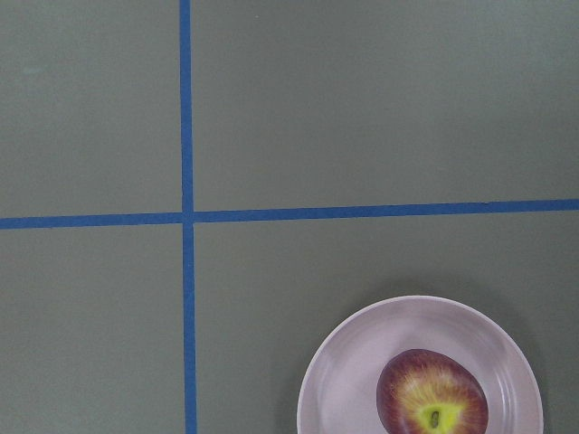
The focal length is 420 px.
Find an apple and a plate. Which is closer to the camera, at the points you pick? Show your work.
Apple: at (427, 395), depth ≈ 29.7 cm
Plate: at (336, 404), depth ≈ 36.4 cm
Compare the depths: 29.7 < 36.4
Answer: apple
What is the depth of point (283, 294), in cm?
37.6
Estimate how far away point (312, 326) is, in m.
0.374
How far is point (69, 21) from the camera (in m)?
0.394
